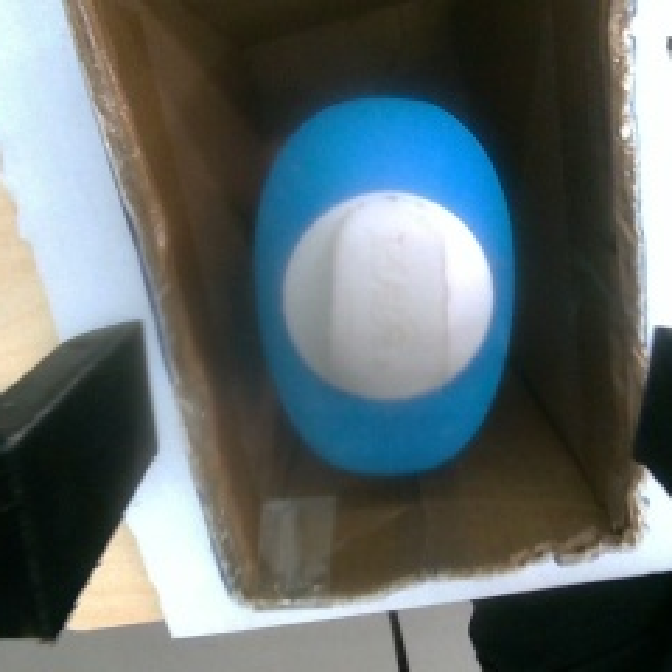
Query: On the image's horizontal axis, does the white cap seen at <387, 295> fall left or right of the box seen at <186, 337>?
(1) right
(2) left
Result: (1)
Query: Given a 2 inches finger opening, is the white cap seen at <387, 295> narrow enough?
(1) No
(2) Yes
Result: (2)
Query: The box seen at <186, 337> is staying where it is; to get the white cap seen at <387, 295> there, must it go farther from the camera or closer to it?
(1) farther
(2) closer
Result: (1)
